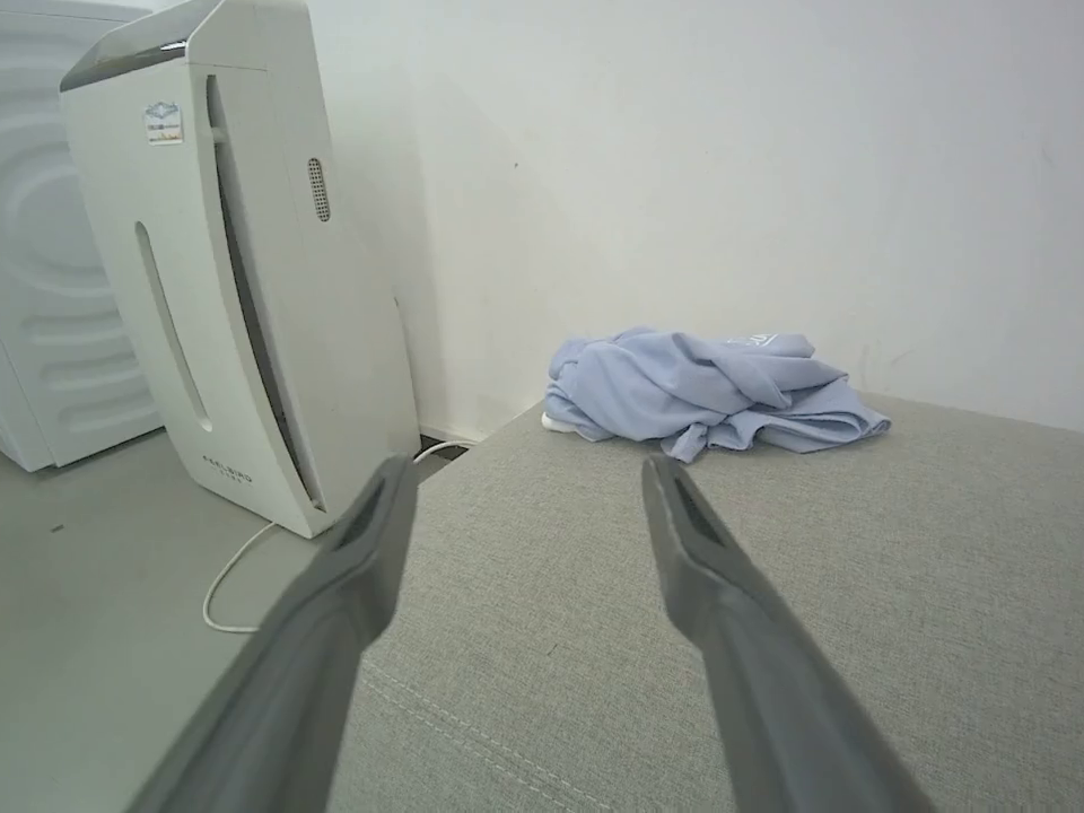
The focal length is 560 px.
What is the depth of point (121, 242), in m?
0.83
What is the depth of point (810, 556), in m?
0.32
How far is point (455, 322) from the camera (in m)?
1.06
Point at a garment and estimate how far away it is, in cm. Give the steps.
Location: (645, 385)
Endpoints: (547, 389), (862, 404)
Size in the image = √((862 − 547)² + (404 − 389)²) = 315 px
Actual size ≈ 24.7 cm
Depth = focal length × actual size / size in the image = 560 × 24.7 / 315 = 43.9 cm
